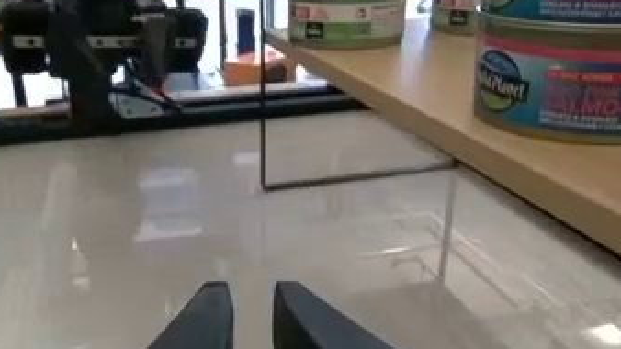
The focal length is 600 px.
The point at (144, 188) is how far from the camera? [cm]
about 57 centimeters
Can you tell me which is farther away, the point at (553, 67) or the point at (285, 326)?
the point at (553, 67)
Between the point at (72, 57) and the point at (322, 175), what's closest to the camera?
the point at (72, 57)
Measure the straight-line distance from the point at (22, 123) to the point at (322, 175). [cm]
about 37 centimeters
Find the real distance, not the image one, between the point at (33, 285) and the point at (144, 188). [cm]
about 18 centimeters
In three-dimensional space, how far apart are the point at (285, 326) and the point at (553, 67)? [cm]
about 19 centimeters
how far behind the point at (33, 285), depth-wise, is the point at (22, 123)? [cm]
about 28 centimeters
